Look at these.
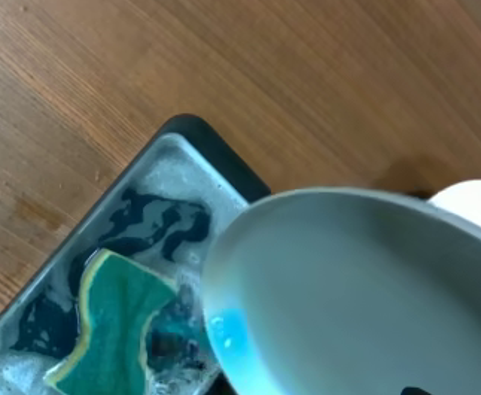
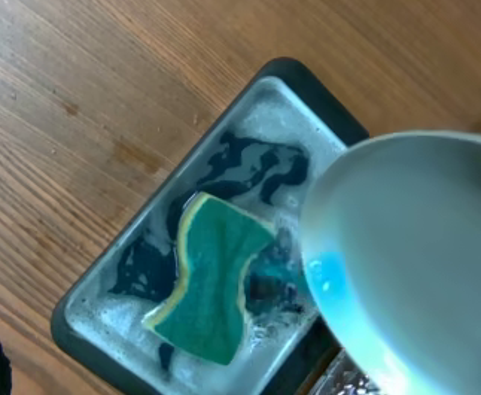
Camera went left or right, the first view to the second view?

left

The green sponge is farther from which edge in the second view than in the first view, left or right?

left

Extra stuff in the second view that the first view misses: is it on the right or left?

left

